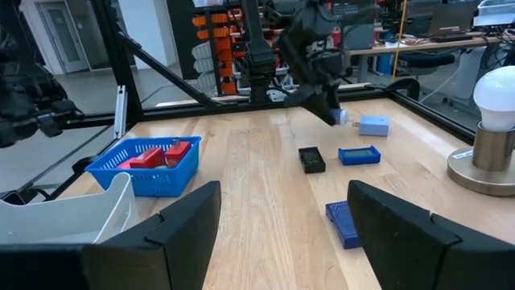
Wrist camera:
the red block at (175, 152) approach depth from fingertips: 281 mm
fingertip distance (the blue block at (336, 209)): 229 mm
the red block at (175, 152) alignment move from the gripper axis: left: 142 mm / down: 98 mm
